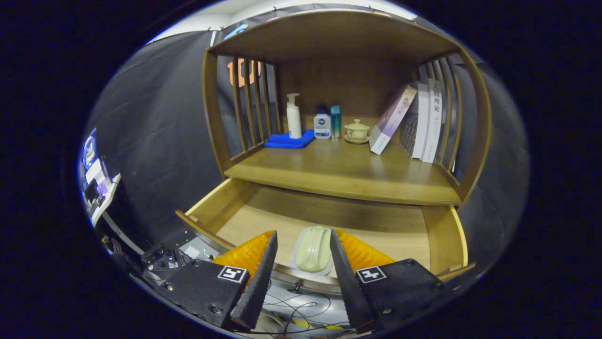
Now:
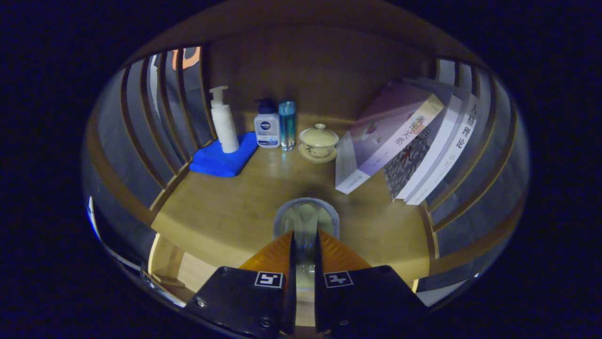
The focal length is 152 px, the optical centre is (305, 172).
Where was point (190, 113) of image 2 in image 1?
[268, 109]
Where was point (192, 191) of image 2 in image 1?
[267, 155]
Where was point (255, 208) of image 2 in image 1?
[320, 159]
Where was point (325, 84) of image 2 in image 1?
[357, 96]
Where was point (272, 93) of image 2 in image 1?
[324, 101]
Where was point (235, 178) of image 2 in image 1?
[299, 150]
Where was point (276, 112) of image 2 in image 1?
[328, 113]
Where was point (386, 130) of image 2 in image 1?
[391, 110]
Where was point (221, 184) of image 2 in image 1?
[292, 151]
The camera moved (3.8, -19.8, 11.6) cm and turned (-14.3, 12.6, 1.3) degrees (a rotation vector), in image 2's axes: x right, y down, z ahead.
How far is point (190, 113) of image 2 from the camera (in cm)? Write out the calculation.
In image 1: (268, 109)
Lens distortion: too large to triangulate
Depth ≈ 25.0 cm
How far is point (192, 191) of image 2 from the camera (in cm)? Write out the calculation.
In image 1: (267, 155)
Lens distortion: too large to triangulate
Depth ≈ 24.8 cm
